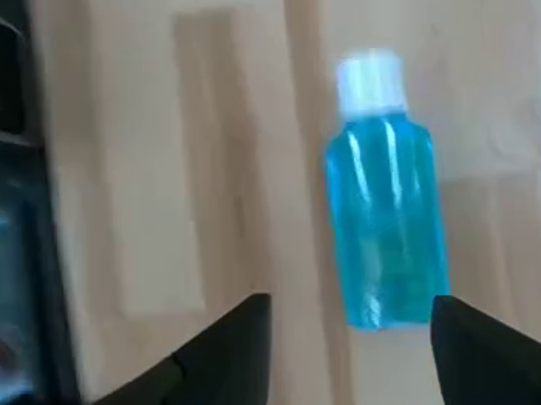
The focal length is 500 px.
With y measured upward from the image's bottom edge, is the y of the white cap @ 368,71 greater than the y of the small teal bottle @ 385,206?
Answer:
Yes
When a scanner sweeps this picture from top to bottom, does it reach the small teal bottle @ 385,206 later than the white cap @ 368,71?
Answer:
Yes
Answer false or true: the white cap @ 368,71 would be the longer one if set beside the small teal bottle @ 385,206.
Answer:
False
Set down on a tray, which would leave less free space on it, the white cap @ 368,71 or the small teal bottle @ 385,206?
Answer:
The small teal bottle
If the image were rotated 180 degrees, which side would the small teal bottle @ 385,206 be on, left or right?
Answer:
Left
